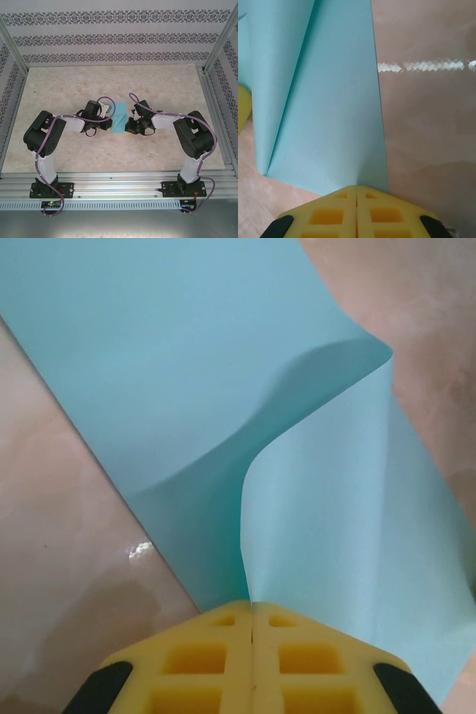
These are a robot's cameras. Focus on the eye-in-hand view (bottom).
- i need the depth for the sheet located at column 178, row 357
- 105 mm
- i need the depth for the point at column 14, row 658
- 77 mm
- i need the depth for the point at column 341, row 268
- 138 mm
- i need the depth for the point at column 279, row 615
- 82 mm
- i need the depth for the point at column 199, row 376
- 106 mm
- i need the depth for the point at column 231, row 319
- 114 mm
